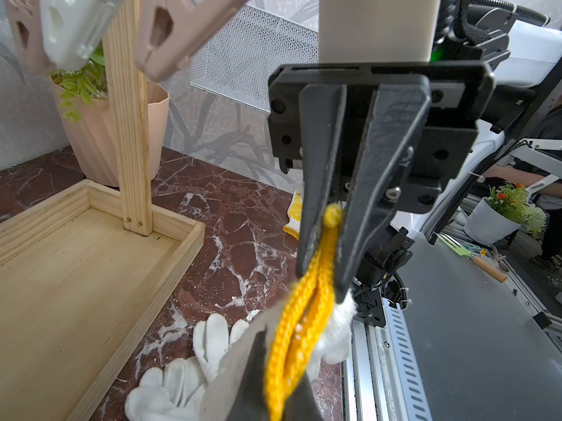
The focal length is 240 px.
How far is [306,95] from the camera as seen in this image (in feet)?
0.35

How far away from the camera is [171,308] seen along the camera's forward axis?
0.35 metres

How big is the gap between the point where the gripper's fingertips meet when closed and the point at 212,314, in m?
0.29

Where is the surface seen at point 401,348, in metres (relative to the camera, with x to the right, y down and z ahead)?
(0.209, 0.226, 0.415)

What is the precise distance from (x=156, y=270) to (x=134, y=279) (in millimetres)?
33

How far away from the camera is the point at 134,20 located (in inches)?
10.43

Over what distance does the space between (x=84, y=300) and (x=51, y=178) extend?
0.32 m

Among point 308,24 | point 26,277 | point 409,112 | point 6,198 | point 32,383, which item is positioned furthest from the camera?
point 308,24

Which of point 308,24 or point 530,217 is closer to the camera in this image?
point 308,24

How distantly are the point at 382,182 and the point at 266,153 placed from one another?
2.261 ft

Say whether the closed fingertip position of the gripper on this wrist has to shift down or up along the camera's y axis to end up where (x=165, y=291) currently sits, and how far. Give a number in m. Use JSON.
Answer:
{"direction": "down", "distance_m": 0.061}

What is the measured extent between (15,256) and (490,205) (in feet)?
3.85

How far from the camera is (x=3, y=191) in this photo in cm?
41.8

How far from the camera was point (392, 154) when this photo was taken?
0.09m

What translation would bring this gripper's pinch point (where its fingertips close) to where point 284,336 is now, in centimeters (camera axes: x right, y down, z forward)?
(0.3, -1.5, -2.6)

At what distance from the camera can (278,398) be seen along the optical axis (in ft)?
0.20

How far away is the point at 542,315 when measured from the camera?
573 millimetres

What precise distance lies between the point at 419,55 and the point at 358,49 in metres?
0.03

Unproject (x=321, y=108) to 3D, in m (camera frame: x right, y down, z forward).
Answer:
(0.017, -0.041, 0.102)

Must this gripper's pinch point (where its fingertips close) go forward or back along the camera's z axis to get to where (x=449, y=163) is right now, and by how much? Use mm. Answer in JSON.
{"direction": "forward", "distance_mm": 28}

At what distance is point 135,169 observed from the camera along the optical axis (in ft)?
1.19

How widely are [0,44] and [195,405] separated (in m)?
0.67

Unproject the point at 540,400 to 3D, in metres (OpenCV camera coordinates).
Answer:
(0.449, 0.309, 0.418)

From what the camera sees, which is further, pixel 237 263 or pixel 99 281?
pixel 237 263

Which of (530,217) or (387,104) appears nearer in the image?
(387,104)

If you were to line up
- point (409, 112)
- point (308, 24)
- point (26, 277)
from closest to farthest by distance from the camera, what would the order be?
point (409, 112), point (26, 277), point (308, 24)

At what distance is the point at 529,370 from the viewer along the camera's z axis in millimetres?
463
